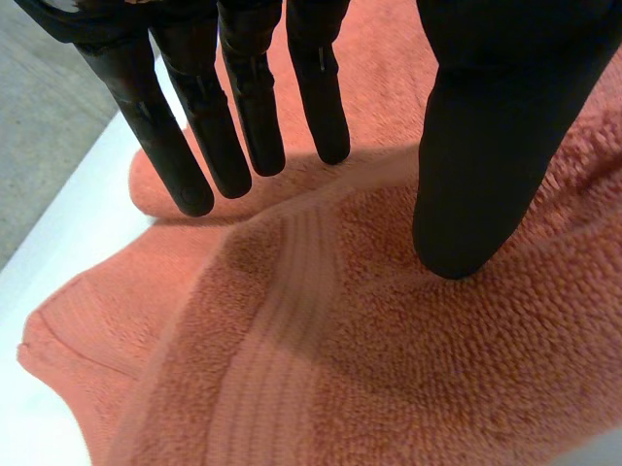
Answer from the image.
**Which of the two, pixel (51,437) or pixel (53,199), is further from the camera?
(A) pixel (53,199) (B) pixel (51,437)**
A

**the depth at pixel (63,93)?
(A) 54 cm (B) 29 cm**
A

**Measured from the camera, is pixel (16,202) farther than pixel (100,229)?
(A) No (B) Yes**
B

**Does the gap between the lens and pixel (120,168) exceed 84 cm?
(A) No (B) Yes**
A

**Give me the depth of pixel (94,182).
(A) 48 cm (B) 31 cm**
A

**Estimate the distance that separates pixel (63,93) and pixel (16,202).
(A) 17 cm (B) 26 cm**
A

